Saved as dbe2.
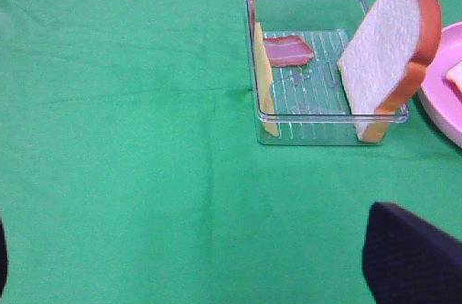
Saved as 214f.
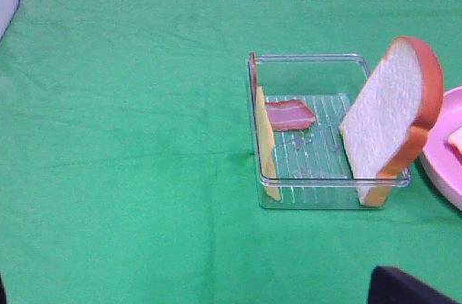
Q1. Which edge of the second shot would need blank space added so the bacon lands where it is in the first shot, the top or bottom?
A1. bottom

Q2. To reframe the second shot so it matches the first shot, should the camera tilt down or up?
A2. down

